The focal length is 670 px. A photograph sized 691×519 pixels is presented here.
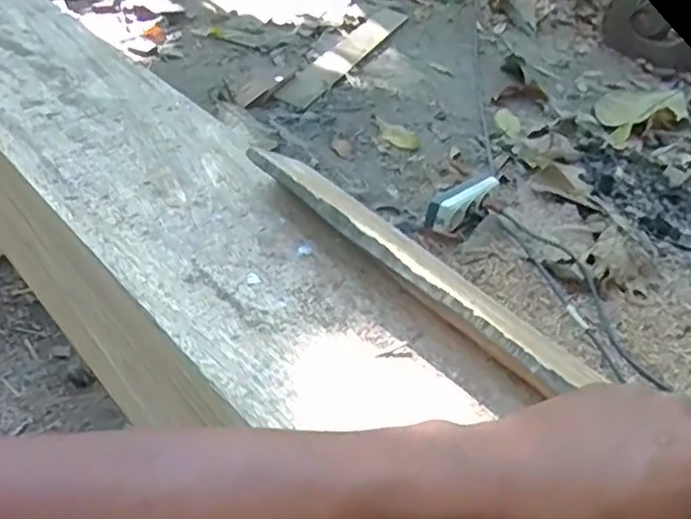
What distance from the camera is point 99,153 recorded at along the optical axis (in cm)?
52.0

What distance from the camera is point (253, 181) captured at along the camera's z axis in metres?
0.510

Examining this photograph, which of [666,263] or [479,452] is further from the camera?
[666,263]

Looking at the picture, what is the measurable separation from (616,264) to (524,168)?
32.2 cm

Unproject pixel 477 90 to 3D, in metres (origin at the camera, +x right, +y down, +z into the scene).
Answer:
(0.312, -0.399, 1.581)

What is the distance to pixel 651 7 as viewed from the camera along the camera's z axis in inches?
69.89

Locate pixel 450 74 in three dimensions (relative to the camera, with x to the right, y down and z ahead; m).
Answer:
(0.258, -0.453, 1.643)

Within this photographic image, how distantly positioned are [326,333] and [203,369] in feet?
0.244

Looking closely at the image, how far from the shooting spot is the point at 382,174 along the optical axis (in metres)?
1.232

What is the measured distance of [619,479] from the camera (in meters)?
0.247

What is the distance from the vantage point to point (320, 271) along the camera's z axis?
43.5cm

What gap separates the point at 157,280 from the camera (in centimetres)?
41.0

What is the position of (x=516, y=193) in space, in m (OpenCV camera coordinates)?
(0.315, -0.123, 1.240)

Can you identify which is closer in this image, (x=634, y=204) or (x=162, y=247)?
(x=162, y=247)

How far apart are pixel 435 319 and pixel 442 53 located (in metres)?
1.466

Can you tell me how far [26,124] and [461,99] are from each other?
1.150 meters

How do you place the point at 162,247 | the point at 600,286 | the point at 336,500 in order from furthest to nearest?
the point at 600,286 → the point at 162,247 → the point at 336,500

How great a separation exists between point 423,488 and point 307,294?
18.6 cm

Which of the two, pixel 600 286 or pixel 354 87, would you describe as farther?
pixel 354 87

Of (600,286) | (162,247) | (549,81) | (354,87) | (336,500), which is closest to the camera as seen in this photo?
(336,500)

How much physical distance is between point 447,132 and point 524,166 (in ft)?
0.612

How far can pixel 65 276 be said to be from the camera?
49.3 cm

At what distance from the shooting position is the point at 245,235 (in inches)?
17.98
